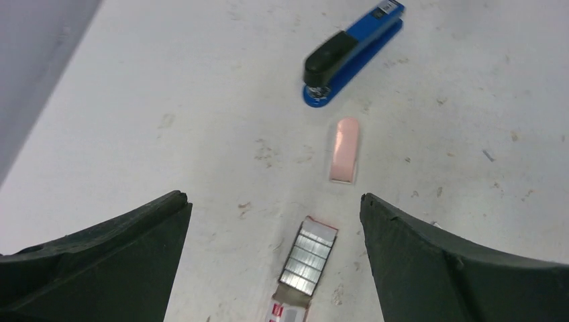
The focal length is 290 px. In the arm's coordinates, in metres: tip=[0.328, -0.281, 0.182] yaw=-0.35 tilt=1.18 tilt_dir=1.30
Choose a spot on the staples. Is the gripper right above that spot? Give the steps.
Staples: pixel (309, 257)
Going straight down, the gripper lands at: (304, 224)
Offset right in the image ≈ 0.003 m
Offset up in the image ≈ -0.032 m
Image right, in the arm's axes = (cos(yaw), sin(yaw)) = (cos(-0.35), sin(-0.35)) = (0.939, -0.343)
Image up, in the arm's axes = (-sin(yaw), cos(yaw)) = (0.343, 0.939)
Move = offset right × image right + offset up × image up = 0.003 × (0.939, -0.343) + (-0.032) × (0.343, 0.939) = (-0.008, -0.031) m
Goal = tip + move = (0.328, -0.281) + (-0.008, -0.031) = (0.320, -0.312) m
Length of the move = √((-0.008)² + (-0.031)²) = 0.032 m
Lined up (within 0.02 m)? 0.032 ≥ 0.02, so no
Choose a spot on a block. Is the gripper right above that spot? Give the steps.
Block: pixel (343, 151)
Going straight down, the gripper lands at: (304, 224)
Offset right in the image ≈ 0.043 m
Offset up in the image ≈ 0.081 m
Image right, in the arm's axes = (cos(yaw), sin(yaw)) = (cos(-0.35), sin(-0.35)) = (0.939, -0.343)
Image up, in the arm's axes = (-sin(yaw), cos(yaw)) = (0.343, 0.939)
Move = offset right × image right + offset up × image up = 0.043 × (0.939, -0.343) + 0.081 × (0.343, 0.939) = (0.068, 0.061) m
Goal = tip + move = (0.328, -0.281) + (0.068, 0.061) = (0.396, -0.220) m
Length of the move = √(0.068² + 0.061²) = 0.091 m
Lined up (within 0.02 m)? 0.091 ≥ 0.02, so no
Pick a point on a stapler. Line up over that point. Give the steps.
Stapler: pixel (349, 50)
Going straight down, the gripper lands at: (304, 224)
Offset right in the image ≈ 0.052 m
Offset up in the image ≈ 0.172 m
Image right, in the arm's axes = (cos(yaw), sin(yaw)) = (cos(-0.35), sin(-0.35)) = (0.939, -0.343)
Image up, in the arm's axes = (-sin(yaw), cos(yaw)) = (0.343, 0.939)
Move = offset right × image right + offset up × image up = 0.052 × (0.939, -0.343) + 0.172 × (0.343, 0.939) = (0.108, 0.144) m
Goal = tip + move = (0.328, -0.281) + (0.108, 0.144) = (0.436, -0.137) m
Length of the move = √(0.108² + 0.144²) = 0.180 m
Lined up before moving (within 0.02 m)? 0.180 ≥ 0.02, so no
